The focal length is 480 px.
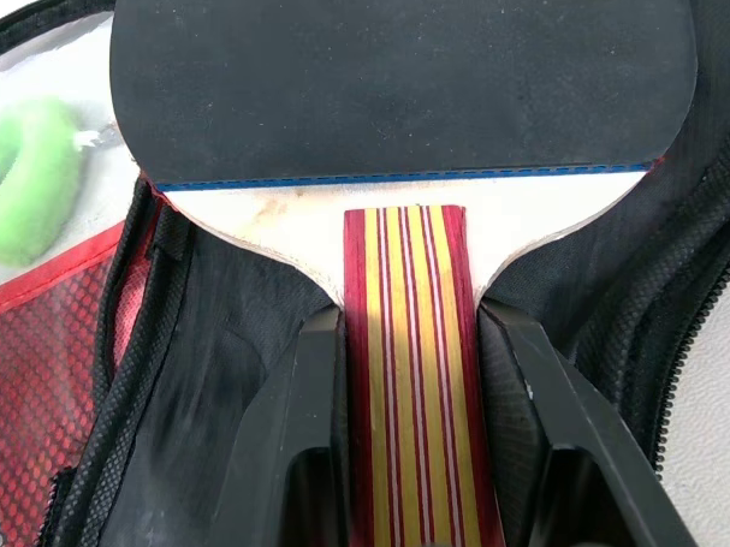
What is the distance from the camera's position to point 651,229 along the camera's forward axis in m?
0.12

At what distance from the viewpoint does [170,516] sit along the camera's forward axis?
0.370 ft

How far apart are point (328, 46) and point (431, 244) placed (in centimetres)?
5.6

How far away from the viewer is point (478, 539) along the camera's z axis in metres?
0.07

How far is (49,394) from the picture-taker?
143 millimetres

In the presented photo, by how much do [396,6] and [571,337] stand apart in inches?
3.57

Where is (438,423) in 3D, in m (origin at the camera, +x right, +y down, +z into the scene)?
(0.012, 0.025, 0.078)

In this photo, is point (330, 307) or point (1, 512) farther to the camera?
point (1, 512)

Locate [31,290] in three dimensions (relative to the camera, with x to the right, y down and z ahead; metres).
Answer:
(-0.119, 0.006, 0.163)

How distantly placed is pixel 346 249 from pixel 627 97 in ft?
0.23

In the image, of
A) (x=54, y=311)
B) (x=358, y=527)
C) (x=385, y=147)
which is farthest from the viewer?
(x=54, y=311)

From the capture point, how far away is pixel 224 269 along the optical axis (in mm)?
133

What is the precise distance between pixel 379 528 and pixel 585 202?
74mm

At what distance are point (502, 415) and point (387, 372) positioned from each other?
20 millimetres

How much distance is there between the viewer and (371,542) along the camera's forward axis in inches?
2.89

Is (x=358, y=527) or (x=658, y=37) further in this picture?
(x=658, y=37)

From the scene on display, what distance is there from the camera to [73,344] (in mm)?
147

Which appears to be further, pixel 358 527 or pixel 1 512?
pixel 1 512

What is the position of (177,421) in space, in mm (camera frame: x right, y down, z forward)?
(-50, 39, 122)

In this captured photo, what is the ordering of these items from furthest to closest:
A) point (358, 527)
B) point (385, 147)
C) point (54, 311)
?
point (54, 311)
point (385, 147)
point (358, 527)

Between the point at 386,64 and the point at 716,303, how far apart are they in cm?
9.5

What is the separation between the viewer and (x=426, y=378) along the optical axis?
0.08 m

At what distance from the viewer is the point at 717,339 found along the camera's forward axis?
0.11m
